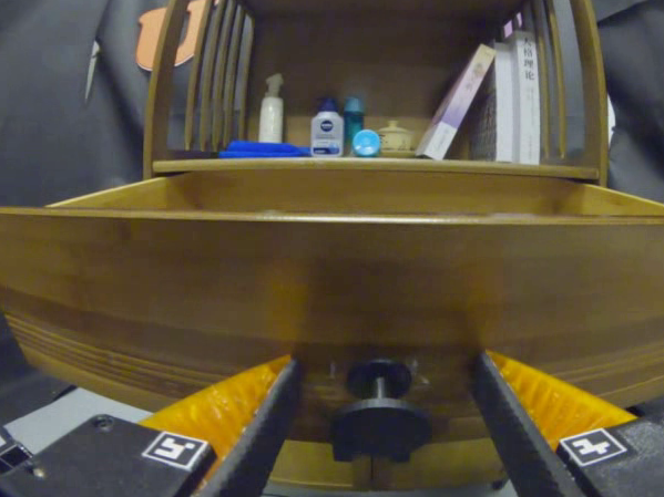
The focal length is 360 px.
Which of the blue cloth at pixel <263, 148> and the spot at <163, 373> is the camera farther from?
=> blue cloth at pixel <263, 148>
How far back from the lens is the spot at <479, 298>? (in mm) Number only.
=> 126
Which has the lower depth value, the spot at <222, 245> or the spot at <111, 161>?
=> spot at <222, 245>
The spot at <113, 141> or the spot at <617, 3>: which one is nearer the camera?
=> spot at <617, 3>
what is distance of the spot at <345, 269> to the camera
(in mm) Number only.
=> 127
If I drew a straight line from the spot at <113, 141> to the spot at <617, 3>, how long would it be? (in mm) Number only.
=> 1710
